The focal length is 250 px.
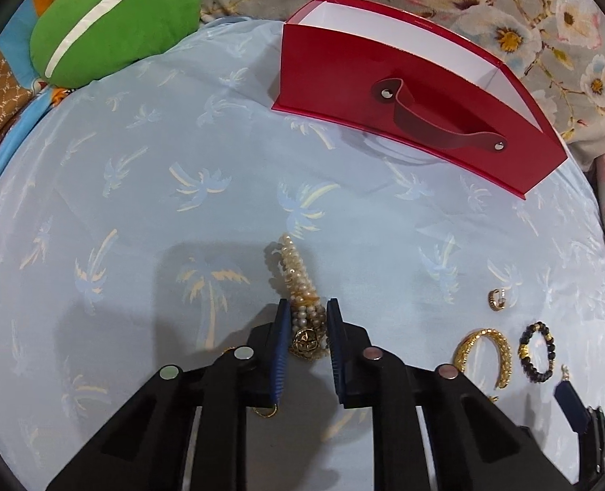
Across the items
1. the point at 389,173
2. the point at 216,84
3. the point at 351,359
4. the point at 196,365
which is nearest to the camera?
the point at 351,359

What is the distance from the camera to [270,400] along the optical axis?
0.215 ft

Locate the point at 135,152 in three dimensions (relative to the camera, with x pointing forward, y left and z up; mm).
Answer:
(170, 146, 80)

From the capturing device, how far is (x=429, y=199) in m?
0.18

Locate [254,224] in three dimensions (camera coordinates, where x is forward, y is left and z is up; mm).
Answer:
(153, 30, 13)

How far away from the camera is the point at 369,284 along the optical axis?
144mm

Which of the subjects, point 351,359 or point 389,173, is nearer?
point 351,359

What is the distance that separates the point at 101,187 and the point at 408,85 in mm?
266

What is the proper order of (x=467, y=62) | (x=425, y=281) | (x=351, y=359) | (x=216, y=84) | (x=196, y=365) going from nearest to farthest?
(x=351, y=359), (x=196, y=365), (x=425, y=281), (x=216, y=84), (x=467, y=62)

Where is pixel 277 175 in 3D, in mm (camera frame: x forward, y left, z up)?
(173, 18, 50)

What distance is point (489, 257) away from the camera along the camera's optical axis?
16.7cm

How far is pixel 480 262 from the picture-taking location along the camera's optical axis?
0.16 metres

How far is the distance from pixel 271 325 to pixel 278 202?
0.09m

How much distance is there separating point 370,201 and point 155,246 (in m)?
0.15

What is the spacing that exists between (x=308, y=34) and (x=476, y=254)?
22.0cm

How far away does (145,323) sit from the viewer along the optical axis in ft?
0.38

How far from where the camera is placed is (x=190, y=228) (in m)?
0.15

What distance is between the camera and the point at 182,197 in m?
0.15

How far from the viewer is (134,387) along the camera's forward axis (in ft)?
0.32

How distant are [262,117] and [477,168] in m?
0.23

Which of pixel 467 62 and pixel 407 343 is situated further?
pixel 467 62

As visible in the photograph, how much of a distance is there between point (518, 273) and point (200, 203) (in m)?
0.27

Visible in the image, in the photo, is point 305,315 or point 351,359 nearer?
point 351,359
